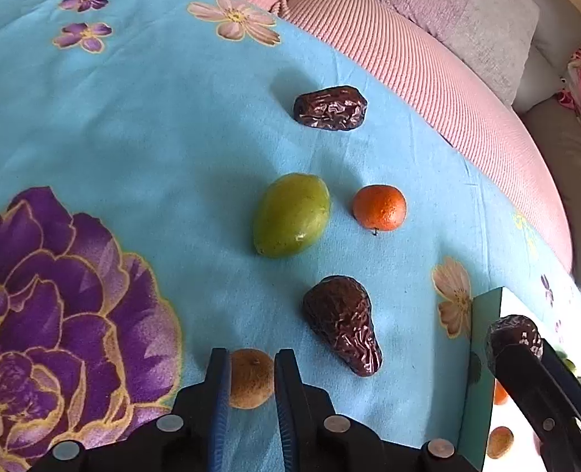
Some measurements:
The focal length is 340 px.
the small brown fruit at x=249, y=377 range from camera: 127 mm
distance from camera to the green fruit at x=292, y=222: 162 mm
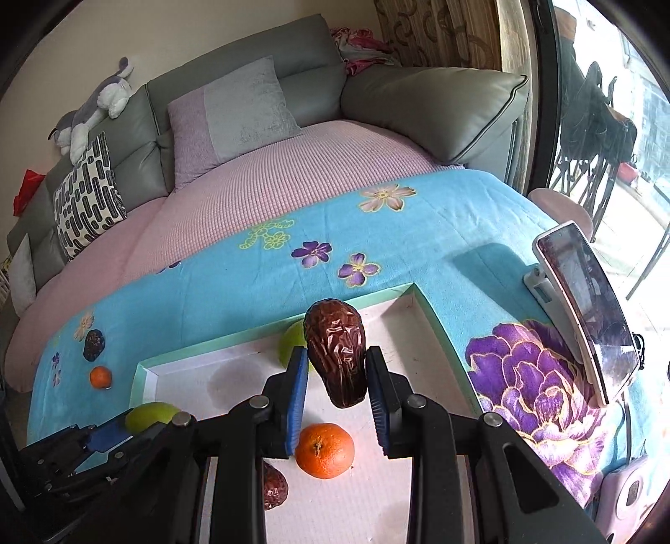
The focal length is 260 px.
the date at x=337, y=356 range from camera: 111 mm
distance from camera to the surface at x=519, y=249: 229 mm
